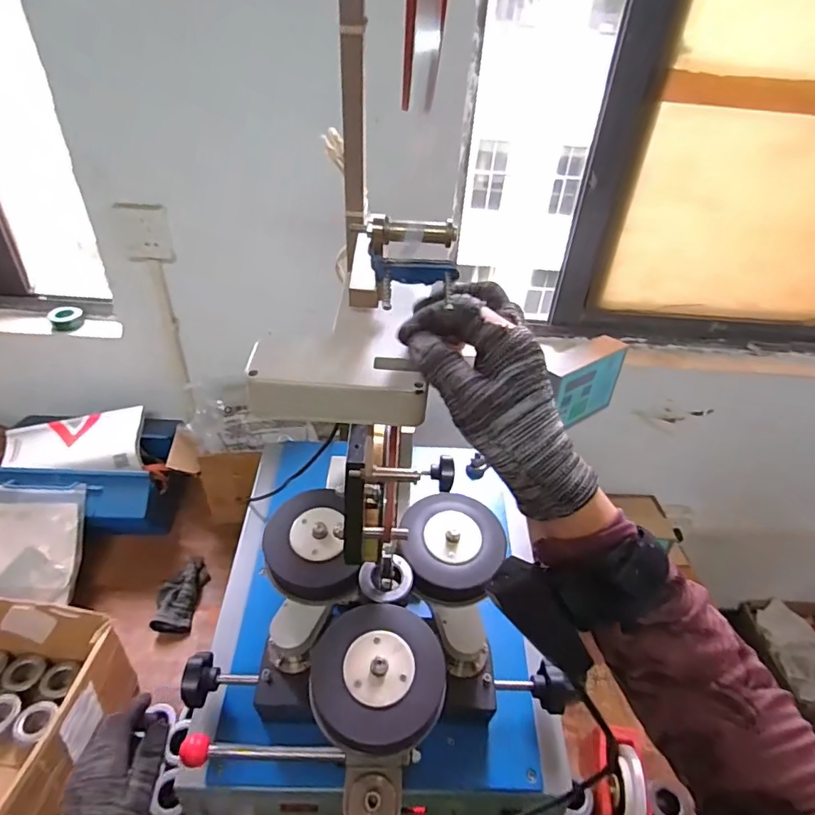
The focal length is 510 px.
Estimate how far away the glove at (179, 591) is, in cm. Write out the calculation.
Endpoints: (194, 557), (166, 635)
Actual size ≈ 16.3 cm
Apparent size = √((194 - 166)² + (635 - 557)²) = 83 px
Distance from the camera = focal length · actual size / apparent size = 510 · 16.3 / 83 = 100.2 cm
